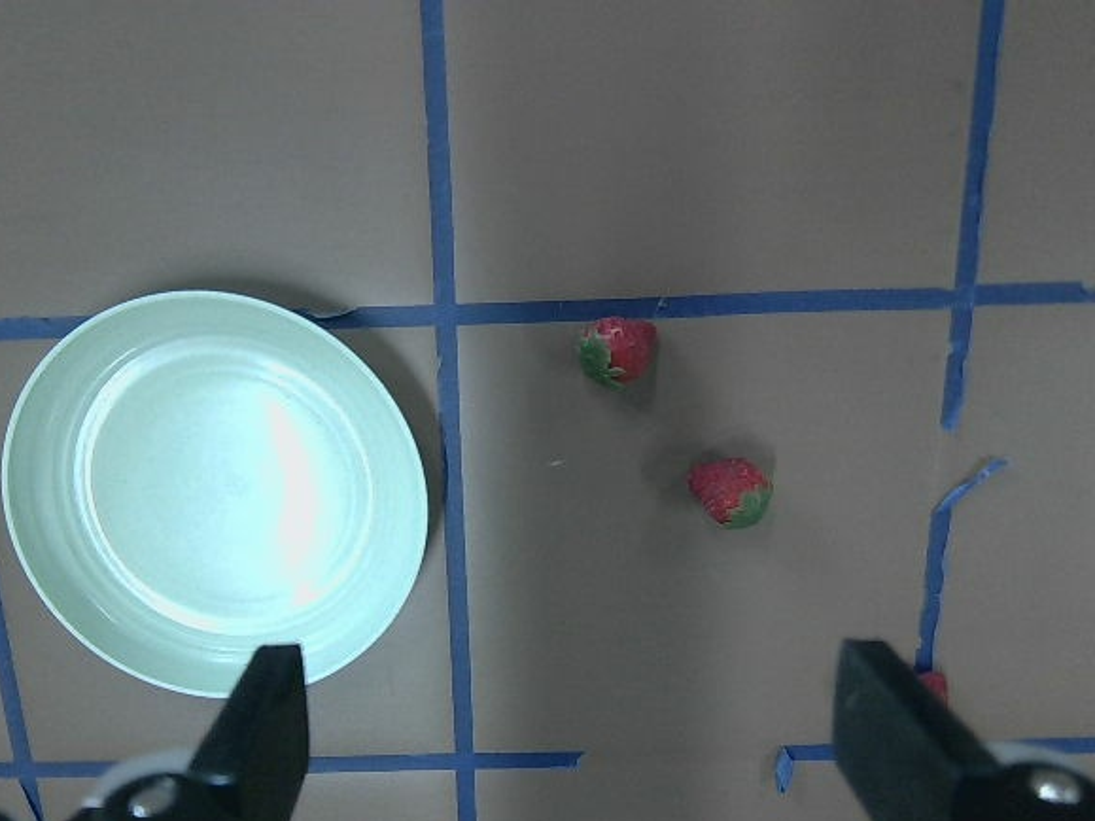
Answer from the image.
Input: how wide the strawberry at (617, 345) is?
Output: Roughly 3.2 cm
